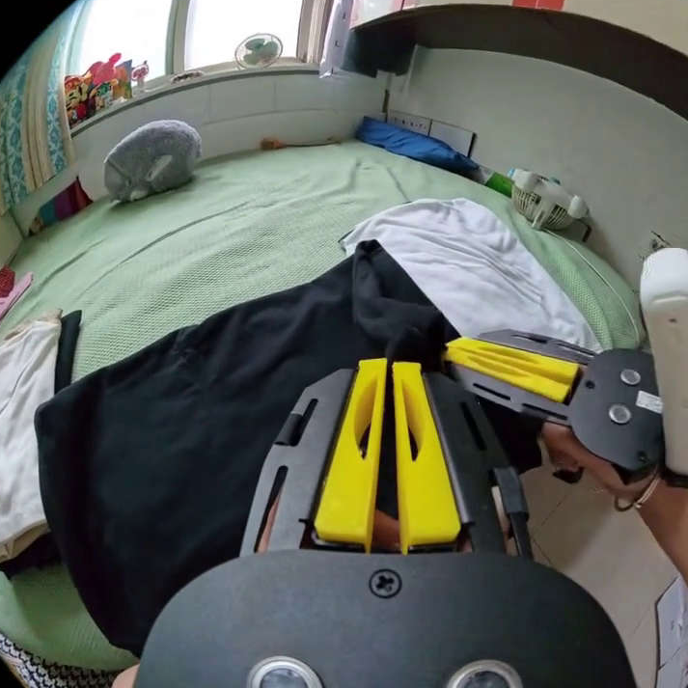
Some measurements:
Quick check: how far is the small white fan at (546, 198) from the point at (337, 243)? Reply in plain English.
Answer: In the real scene, the small white fan at (546, 198) and the point at (337, 243) are separated by 0.833 metres, point to point.
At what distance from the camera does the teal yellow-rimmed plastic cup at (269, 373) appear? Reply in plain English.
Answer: The camera can't see the teal yellow-rimmed plastic cup from here.
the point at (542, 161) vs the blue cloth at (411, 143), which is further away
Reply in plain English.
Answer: Looking at the point at (542, 161) and the blue cloth at (411, 143), the one further back is the blue cloth at (411, 143).
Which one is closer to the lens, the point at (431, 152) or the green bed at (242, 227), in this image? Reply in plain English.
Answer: In this photo, of the point at (431, 152) and the green bed at (242, 227), the one closer to the camera is the green bed at (242, 227).
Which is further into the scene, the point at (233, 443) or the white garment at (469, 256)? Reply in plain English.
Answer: Between the point at (233, 443) and the white garment at (469, 256), the greater distance from the camera belongs to the white garment at (469, 256).
